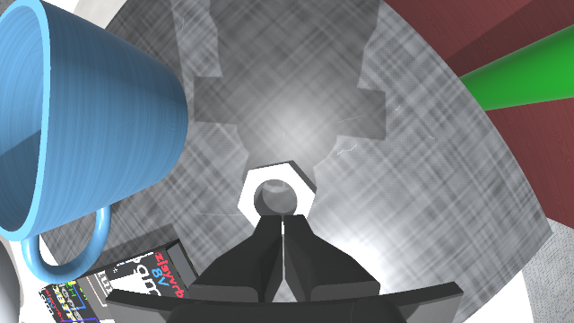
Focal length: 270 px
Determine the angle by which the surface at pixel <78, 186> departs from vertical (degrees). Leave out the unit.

2

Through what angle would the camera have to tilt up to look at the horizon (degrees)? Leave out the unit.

80

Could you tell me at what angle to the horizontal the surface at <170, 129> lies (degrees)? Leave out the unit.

85

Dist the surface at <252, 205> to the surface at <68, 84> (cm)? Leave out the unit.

9.2

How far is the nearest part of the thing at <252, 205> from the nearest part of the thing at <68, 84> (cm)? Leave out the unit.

4.3

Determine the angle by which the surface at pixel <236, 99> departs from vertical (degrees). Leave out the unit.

90

